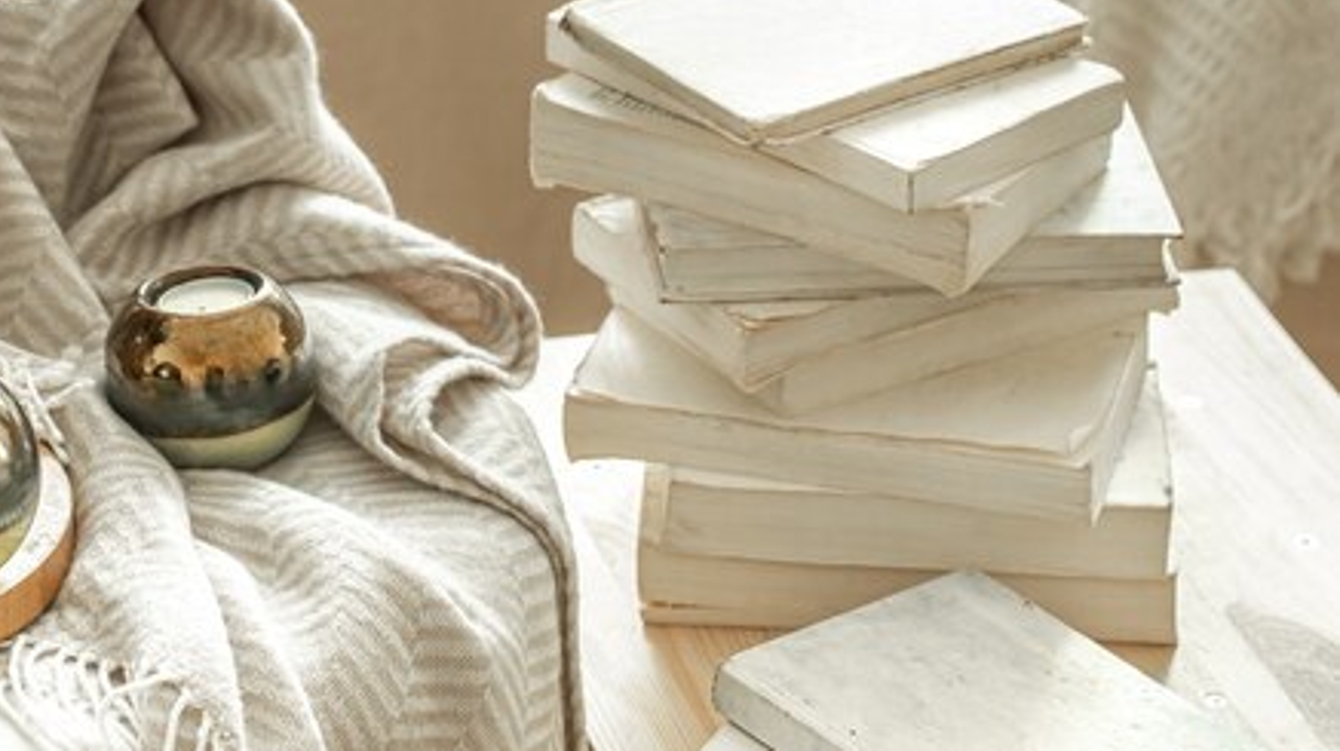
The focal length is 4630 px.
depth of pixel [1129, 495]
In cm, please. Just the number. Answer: 162.2
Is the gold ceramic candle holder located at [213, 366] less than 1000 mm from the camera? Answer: No.
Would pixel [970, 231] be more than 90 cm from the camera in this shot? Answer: Yes.
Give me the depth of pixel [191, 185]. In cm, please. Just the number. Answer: 171.2
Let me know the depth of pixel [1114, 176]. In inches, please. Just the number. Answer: 64.9
